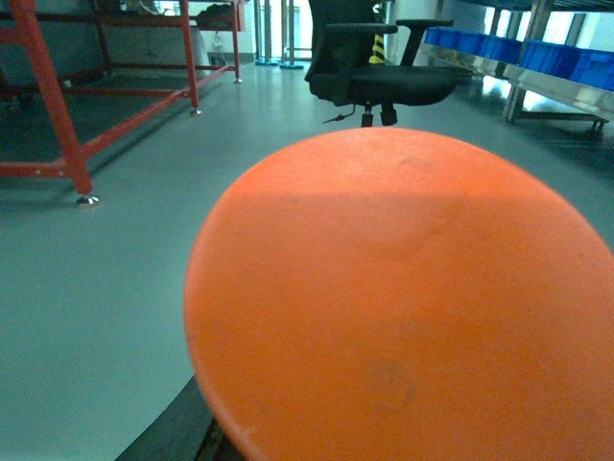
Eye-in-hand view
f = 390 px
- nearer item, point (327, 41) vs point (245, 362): Point (245, 362).
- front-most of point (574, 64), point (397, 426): Point (397, 426).
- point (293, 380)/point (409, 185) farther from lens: Point (409, 185).
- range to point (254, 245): 7.0 centimeters.
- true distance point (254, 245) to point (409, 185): 3.4 centimeters.
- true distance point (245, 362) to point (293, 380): 0.8 centimeters.
